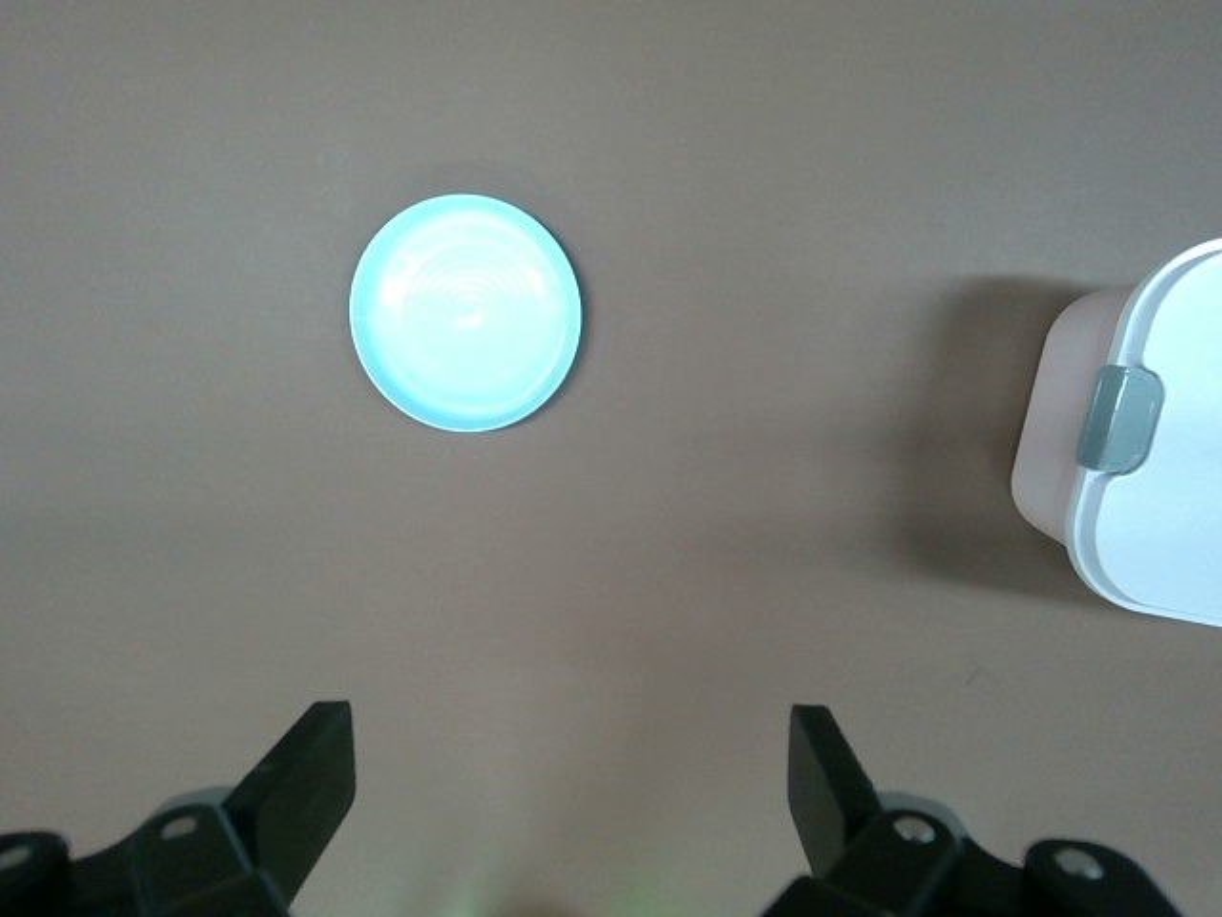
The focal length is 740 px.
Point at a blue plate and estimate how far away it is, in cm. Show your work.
Location: (464, 312)
Opposite edges: (464, 195), (464, 430)
Apparent size = 430 - 195 = 235 px
Physical size: about 18.4 cm
Depth = focal length * physical size / apparent size = 740 * 18.4 / 235 = 57.9 cm
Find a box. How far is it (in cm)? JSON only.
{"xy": [1169, 501], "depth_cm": 45.9}
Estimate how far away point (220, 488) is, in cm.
63.1
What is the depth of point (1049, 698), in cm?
64.4
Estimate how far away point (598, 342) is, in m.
0.60
